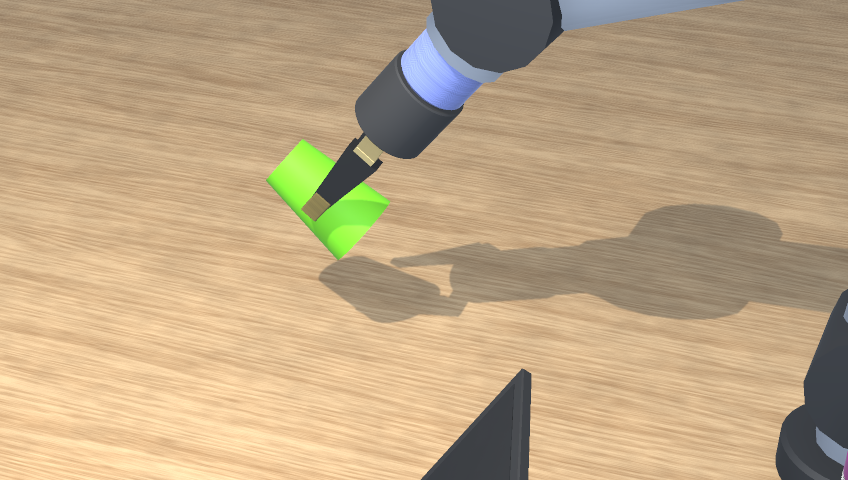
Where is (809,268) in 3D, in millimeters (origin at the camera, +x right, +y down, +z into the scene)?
(399, 30, 1406)

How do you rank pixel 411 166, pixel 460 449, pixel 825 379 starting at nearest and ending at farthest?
pixel 460 449, pixel 825 379, pixel 411 166

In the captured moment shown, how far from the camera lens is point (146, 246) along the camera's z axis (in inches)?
55.65

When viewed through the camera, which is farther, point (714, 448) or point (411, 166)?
point (411, 166)

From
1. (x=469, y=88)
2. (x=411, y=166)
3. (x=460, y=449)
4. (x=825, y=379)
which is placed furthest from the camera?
(x=411, y=166)

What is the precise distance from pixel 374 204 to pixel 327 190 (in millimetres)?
57

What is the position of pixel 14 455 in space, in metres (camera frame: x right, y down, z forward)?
(-0.337, 0.177, 1.116)

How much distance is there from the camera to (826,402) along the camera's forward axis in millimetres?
1036

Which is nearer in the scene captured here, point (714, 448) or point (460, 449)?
point (460, 449)

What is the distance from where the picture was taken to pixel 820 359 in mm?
1021

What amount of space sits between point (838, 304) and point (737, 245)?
1.170 ft

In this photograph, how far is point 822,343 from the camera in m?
1.042

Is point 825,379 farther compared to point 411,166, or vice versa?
point 411,166

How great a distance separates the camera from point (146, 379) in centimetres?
121.1

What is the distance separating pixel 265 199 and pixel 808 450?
2.217 ft

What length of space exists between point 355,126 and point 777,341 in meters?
0.621

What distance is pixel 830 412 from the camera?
1038 millimetres

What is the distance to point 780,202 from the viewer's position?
153.1cm

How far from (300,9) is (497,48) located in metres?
1.040

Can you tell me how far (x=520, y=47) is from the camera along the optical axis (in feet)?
3.366

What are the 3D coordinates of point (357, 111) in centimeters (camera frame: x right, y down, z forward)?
(-5.6, -10.9, 114.7)

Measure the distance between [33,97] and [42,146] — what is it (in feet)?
0.483

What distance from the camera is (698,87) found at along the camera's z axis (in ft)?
5.932
